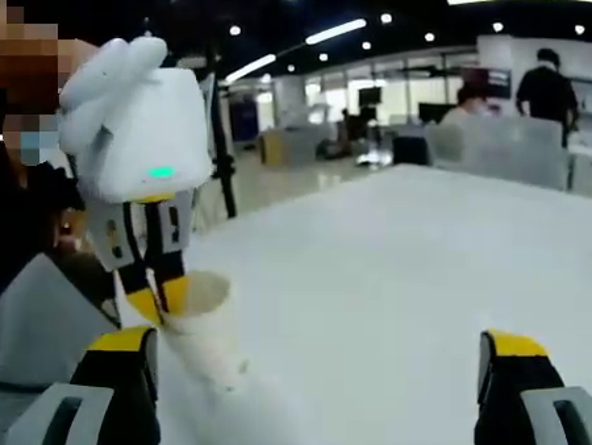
Of the spot at pixel [247, 181] and the table at [407, 325], which sits deeper in the scene?
the spot at pixel [247, 181]
In terms of distance from the camera, does the spot at pixel [282, 287] exceed the cup at [200, 332]? Return a boolean.
true
Compute the depth of the spot at pixel [349, 16] in camera coordinates. I need it in mm.
about 3626 millimetres
Give the depth of the spot at pixel [369, 150] relative to the camera. I need it in mm.
about 5643 millimetres
Any idea how far the table at [407, 325] is from the spot at pixel [247, 181] (mm)?
about 4946 millimetres
Estimate the distance between the camera and the spot at pixel [436, 188]. I need it in mm.
about 826 millimetres
